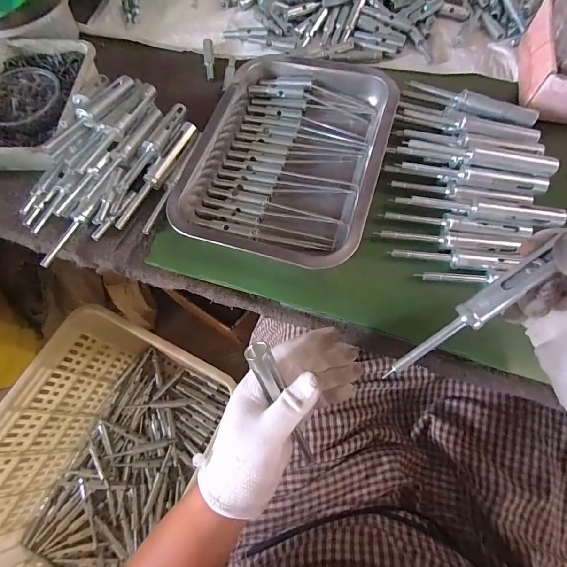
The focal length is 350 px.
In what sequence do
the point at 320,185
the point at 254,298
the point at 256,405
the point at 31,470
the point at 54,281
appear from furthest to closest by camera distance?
the point at 54,281 → the point at 31,470 → the point at 320,185 → the point at 254,298 → the point at 256,405

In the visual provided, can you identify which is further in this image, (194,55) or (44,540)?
(44,540)

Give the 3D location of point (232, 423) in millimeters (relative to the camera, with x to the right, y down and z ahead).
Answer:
(-37, 101, 255)

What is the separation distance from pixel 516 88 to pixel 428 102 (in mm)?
112

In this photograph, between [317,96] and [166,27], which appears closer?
[317,96]

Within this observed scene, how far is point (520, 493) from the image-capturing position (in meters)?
0.361

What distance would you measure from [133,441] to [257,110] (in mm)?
774

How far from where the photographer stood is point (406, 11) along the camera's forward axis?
17.85 inches

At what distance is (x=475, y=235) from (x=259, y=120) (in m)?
0.265

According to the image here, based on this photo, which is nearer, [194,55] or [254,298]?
[254,298]

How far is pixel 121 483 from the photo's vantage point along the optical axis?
793 mm

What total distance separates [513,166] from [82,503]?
3.288 ft

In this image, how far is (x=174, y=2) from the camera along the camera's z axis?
0.517m

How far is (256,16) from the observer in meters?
0.504

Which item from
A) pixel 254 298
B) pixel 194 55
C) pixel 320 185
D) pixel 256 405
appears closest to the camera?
pixel 256 405

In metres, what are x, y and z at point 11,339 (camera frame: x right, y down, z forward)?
(-0.666, 0.137, 0.868)

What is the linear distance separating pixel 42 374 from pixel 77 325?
0.103 meters

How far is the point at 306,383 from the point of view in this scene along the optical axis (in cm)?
24.5

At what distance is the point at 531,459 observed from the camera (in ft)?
1.245

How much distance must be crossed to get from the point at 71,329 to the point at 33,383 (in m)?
0.110

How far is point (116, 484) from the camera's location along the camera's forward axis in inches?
31.13

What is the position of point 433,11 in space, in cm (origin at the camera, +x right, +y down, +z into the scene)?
(19.3, -34.9, 45.1)

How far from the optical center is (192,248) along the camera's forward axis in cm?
35.9
